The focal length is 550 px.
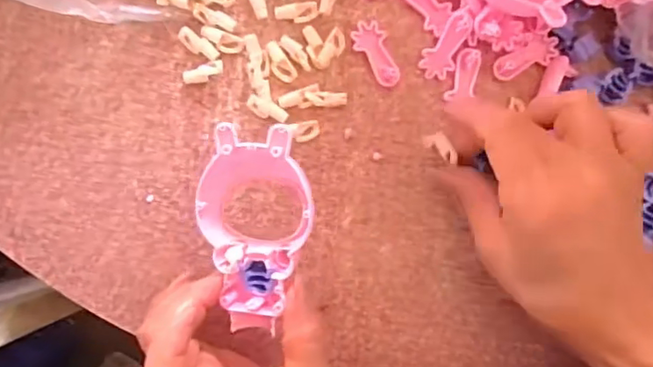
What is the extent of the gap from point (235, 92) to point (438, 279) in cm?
16.2

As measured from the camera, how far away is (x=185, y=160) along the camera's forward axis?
325mm

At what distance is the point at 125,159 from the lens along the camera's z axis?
0.32m

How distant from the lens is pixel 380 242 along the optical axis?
0.33 meters

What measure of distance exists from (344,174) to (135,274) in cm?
13.7

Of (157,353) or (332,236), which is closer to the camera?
(157,353)

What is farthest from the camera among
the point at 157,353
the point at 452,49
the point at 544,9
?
the point at 452,49

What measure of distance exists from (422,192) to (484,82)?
0.243 feet

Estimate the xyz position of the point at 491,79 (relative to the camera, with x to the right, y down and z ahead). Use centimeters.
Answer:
(9.7, -6.1, 32.3)

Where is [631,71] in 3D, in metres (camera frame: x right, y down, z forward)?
(0.177, -0.065, 0.319)

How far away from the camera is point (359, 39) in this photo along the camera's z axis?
12.58 inches

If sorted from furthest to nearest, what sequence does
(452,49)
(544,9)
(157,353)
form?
(452,49), (544,9), (157,353)

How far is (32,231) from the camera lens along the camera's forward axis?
323mm

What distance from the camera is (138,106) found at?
32.4cm

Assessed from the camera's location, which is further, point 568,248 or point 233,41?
point 233,41

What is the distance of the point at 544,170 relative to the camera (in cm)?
24.3

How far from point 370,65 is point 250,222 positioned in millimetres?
116

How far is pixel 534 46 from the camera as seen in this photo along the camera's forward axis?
321 mm

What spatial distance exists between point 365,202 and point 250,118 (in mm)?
84

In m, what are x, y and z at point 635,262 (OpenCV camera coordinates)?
(0.147, 0.037, 0.261)

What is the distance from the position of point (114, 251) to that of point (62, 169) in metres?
0.06

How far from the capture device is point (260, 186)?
32.6cm

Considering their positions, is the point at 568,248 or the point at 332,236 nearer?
the point at 568,248
